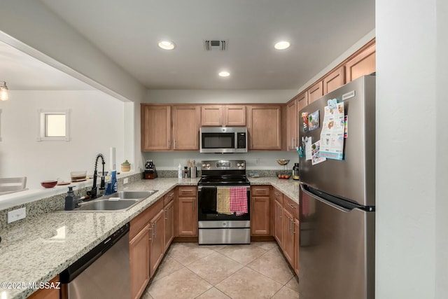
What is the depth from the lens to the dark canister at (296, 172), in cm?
322.5
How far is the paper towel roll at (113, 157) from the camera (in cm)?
277.1
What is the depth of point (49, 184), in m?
1.684
